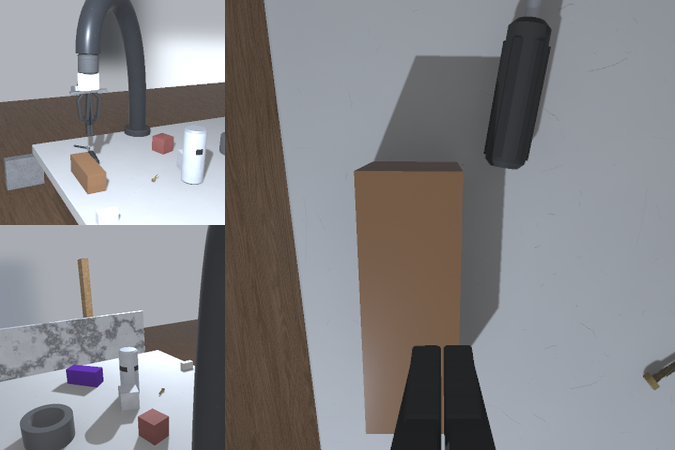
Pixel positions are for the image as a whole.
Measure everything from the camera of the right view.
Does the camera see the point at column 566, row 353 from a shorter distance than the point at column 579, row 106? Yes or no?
No.
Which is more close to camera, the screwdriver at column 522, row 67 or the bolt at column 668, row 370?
The screwdriver.
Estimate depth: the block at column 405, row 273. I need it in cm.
15.6 centimeters.
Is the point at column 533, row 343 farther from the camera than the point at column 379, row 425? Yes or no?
Yes.
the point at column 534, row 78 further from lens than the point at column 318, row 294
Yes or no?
No.
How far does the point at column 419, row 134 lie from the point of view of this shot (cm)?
18.4 centimeters.
